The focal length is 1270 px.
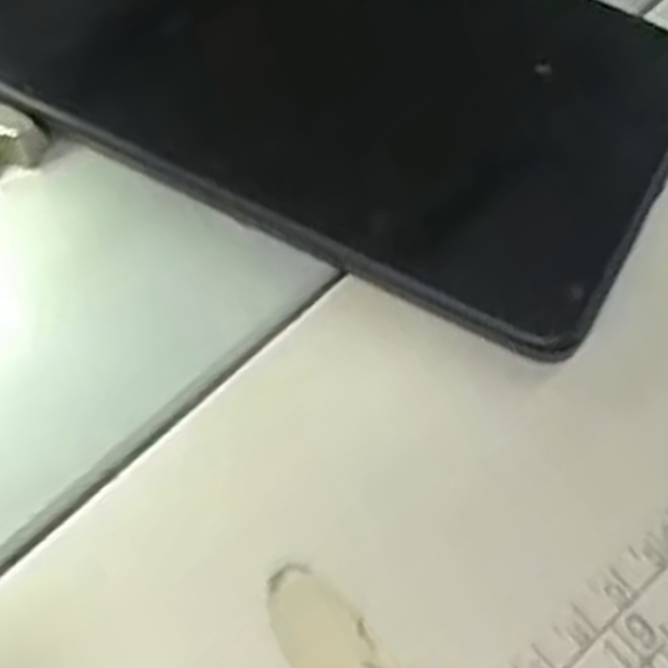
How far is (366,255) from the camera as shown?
25.3cm

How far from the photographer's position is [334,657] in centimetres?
23.8

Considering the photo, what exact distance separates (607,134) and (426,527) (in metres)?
0.087

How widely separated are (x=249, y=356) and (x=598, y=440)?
72mm

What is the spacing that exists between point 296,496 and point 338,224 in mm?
54

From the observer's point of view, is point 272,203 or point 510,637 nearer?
point 510,637

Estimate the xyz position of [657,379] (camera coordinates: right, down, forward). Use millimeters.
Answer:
(64, 9, 246)

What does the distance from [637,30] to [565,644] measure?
4.98 inches

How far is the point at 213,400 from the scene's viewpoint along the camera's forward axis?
0.846ft

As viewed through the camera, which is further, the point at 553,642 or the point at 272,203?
the point at 272,203

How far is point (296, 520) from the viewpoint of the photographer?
0.248 metres

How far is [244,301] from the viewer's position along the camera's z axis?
0.264 meters

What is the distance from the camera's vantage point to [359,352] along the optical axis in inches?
10.14

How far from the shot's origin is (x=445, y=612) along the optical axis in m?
0.238

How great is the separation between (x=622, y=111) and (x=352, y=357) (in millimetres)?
75

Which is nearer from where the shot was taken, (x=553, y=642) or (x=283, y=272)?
(x=553, y=642)

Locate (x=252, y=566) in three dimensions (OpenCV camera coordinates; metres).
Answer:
(-0.015, 0.044, 0.246)

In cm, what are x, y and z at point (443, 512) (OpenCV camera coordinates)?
(2.1, 3.4, 24.4)

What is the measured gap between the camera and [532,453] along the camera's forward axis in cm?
24.6

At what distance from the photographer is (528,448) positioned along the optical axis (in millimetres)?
247
